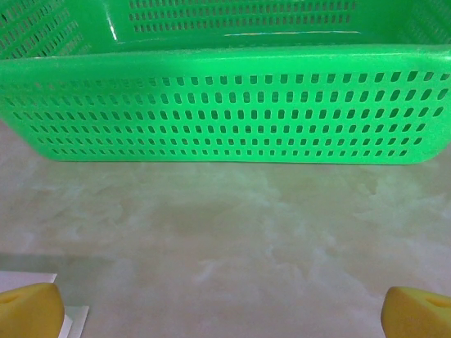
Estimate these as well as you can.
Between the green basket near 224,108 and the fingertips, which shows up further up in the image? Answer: The green basket near 224,108
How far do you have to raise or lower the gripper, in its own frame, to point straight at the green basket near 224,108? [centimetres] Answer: 3.3 centimeters up
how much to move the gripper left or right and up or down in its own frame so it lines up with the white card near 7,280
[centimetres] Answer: 9.2 centimeters to the left, 2.6 centimeters down
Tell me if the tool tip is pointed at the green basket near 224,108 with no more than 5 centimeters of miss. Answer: Yep
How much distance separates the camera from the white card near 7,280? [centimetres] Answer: About 13.8 centimeters
